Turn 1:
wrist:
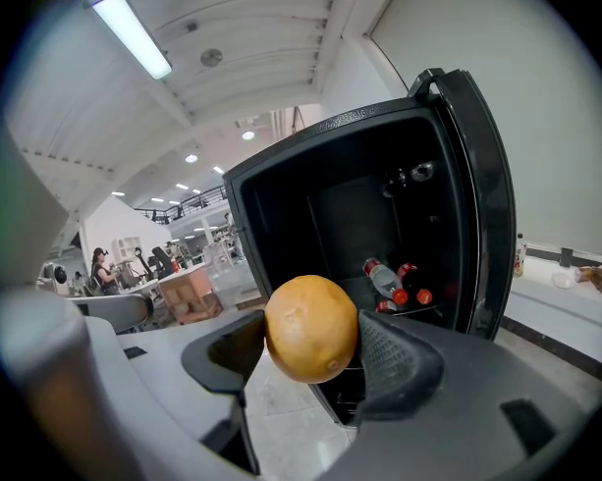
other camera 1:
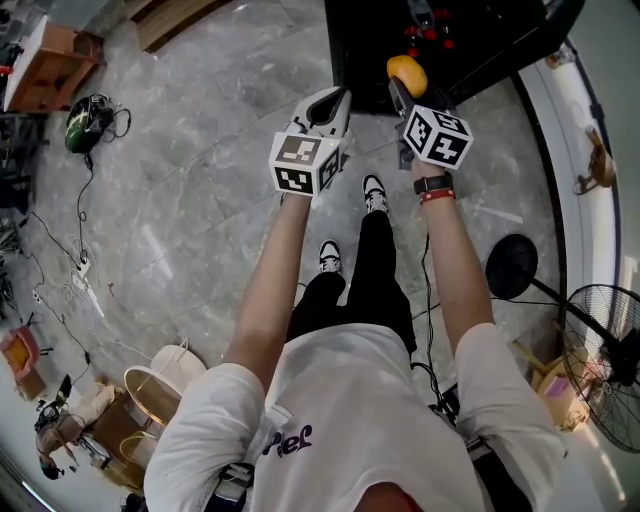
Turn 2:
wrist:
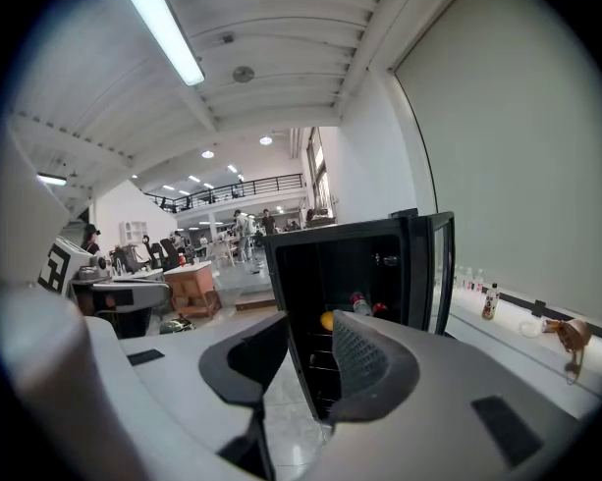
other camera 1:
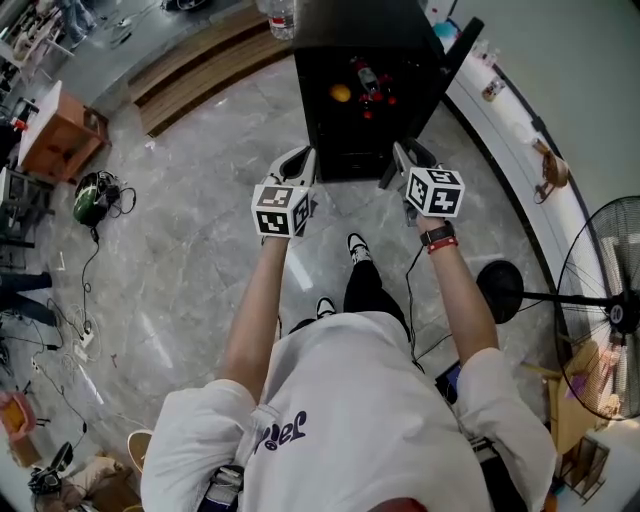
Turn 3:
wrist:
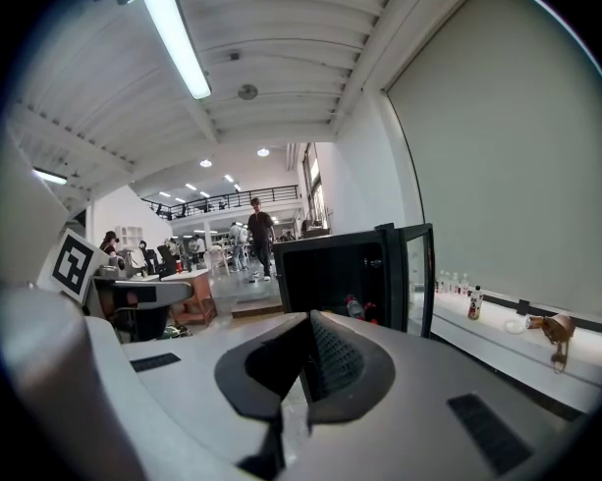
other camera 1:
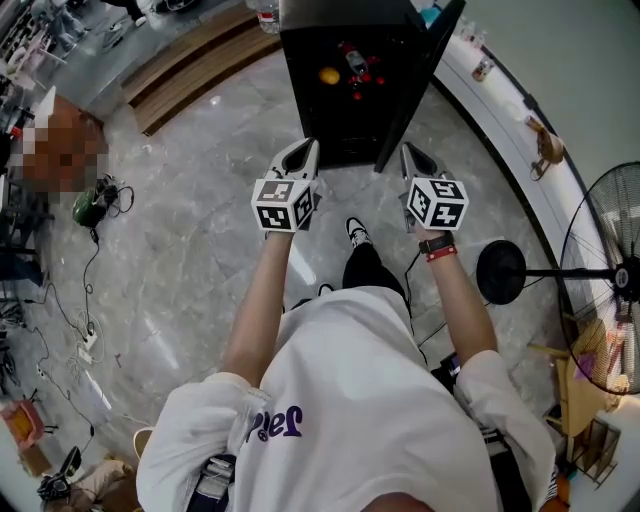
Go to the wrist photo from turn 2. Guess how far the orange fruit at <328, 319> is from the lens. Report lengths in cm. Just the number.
51.4
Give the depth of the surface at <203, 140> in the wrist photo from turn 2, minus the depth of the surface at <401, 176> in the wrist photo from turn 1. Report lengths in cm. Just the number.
180.9
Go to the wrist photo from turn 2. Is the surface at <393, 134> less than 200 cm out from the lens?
Yes
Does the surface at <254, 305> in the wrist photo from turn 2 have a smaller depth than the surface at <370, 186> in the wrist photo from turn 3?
No
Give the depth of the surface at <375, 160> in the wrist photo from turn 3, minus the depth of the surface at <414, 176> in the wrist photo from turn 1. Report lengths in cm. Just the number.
135.7
